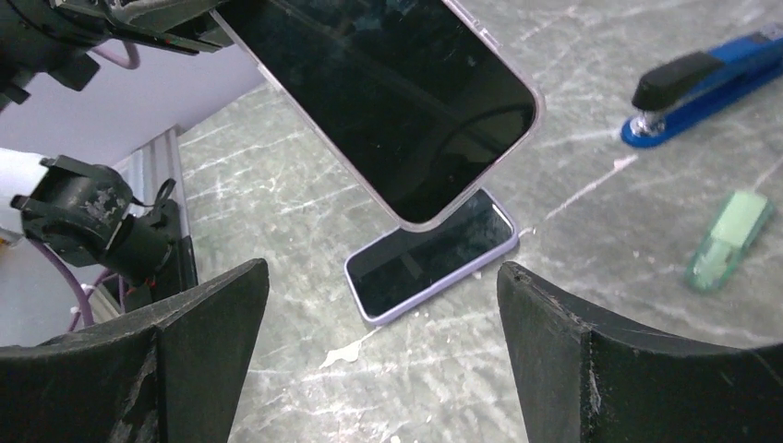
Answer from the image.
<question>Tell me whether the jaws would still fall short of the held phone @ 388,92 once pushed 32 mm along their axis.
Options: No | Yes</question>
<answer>Yes</answer>
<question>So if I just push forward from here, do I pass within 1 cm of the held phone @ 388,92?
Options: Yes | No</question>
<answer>No</answer>
